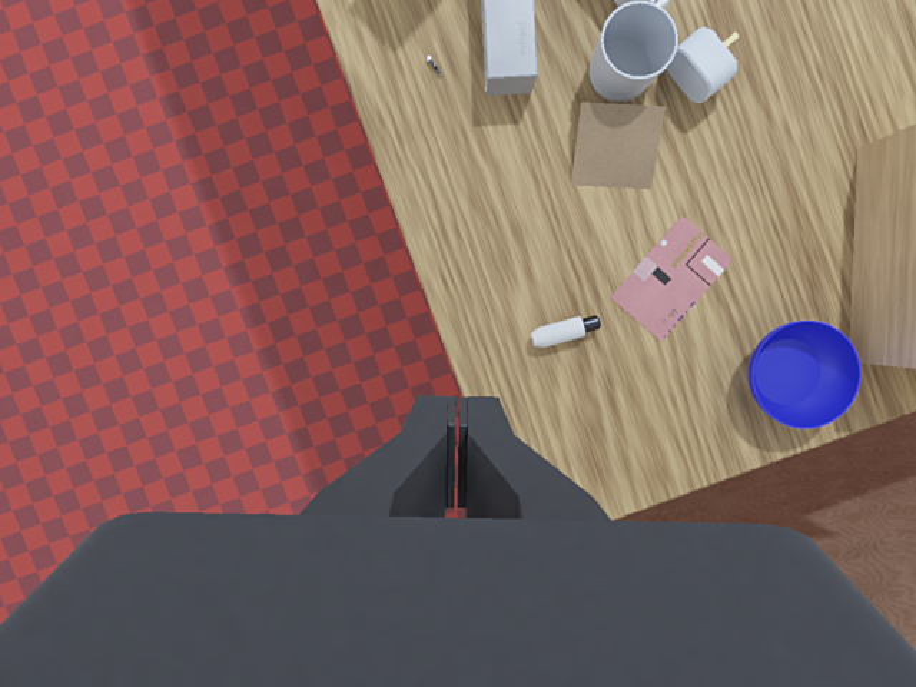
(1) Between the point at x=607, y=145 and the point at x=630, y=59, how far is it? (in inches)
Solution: 3
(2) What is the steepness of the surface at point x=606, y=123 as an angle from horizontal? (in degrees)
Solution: 22
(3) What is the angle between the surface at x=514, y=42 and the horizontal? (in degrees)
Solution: 0
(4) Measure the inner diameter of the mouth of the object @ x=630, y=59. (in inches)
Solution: 2
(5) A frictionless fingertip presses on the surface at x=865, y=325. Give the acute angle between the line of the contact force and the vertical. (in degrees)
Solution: 90
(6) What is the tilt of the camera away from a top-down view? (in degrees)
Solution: 2
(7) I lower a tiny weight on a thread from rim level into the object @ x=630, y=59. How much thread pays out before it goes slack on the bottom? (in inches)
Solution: 2
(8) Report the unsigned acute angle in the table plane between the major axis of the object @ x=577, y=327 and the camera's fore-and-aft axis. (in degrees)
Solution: 72
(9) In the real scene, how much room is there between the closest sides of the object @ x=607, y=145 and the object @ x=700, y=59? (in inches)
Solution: 1
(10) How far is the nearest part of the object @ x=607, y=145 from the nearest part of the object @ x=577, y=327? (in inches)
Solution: 4
